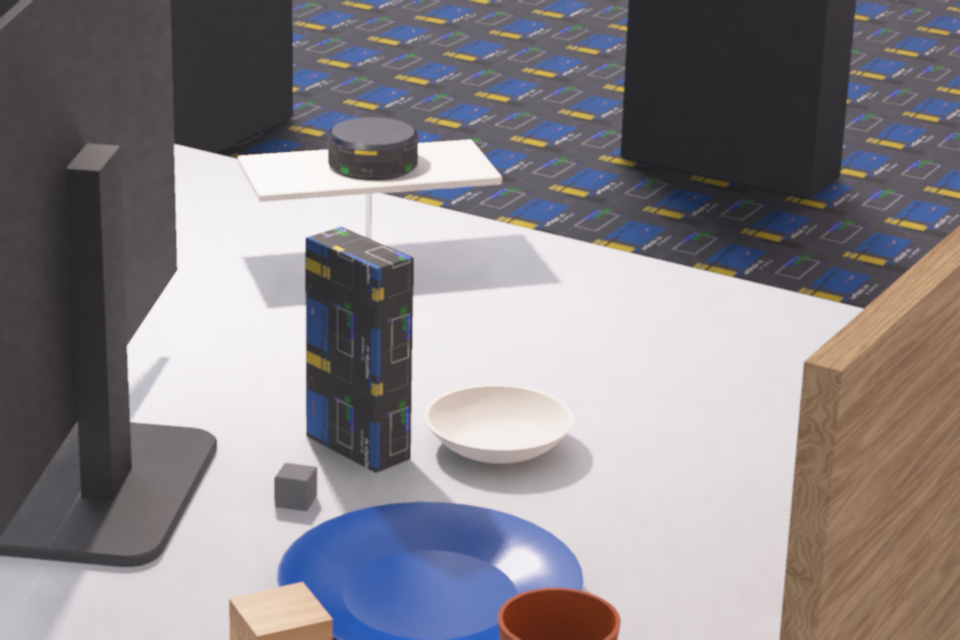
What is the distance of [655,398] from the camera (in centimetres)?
206.5

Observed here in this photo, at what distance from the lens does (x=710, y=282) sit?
90.70 inches

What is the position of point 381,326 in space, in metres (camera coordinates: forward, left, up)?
(1.876, 0.077, -0.005)

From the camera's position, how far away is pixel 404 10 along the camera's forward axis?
5.24m

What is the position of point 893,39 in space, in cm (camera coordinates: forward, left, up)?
(513.7, -88.2, 59.9)

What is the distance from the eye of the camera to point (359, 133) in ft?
7.34

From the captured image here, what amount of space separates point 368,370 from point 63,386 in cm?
24.6

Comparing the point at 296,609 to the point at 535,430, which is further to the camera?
the point at 535,430

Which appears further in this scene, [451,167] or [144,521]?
[451,167]

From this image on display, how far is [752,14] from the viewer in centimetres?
417.3

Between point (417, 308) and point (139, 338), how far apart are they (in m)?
0.26

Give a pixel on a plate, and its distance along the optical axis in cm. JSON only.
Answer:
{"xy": [425, 569], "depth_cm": 177.8}

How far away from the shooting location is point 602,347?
2160 mm

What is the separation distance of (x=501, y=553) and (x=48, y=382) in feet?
1.17

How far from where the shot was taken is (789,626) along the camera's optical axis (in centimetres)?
122.7

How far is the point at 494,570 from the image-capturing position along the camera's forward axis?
178.0 centimetres

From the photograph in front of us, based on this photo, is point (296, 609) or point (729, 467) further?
point (729, 467)

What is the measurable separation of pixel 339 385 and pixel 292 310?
0.989 ft

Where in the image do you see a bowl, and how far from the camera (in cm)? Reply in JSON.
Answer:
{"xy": [498, 422], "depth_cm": 200.3}
